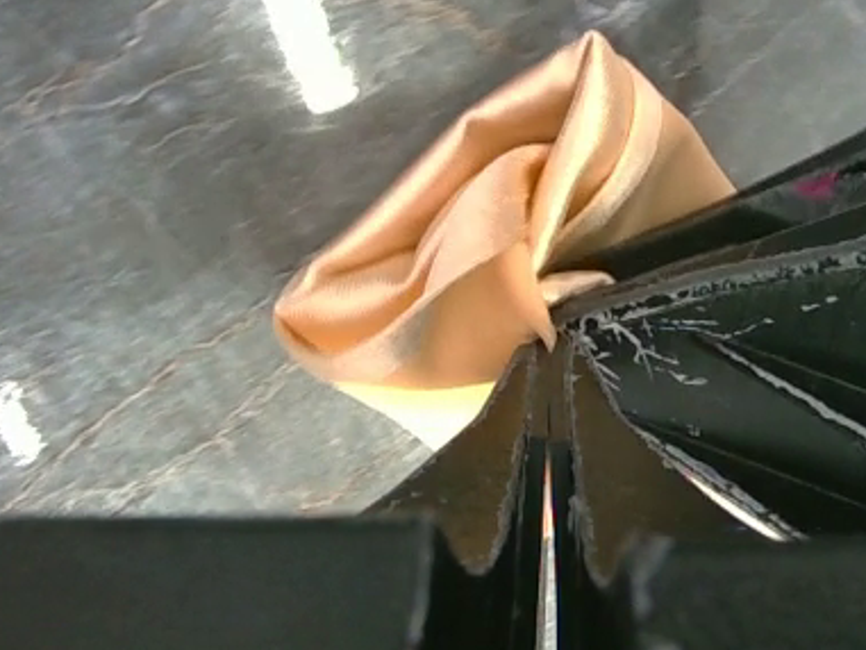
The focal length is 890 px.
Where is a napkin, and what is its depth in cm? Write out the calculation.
Position in the image: (480, 235)
Opposite edges: (328, 378), (663, 98)
Size in pixels = √((663 - 328)² + (378 - 98)²) = 437 px
Physical size ≈ 7.6 cm
Distance from the camera = focal length × physical size / size in pixels = 890 × 7.6 / 437 = 15.5 cm
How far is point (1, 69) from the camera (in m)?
0.120
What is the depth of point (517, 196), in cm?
14.4
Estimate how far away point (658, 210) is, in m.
0.166
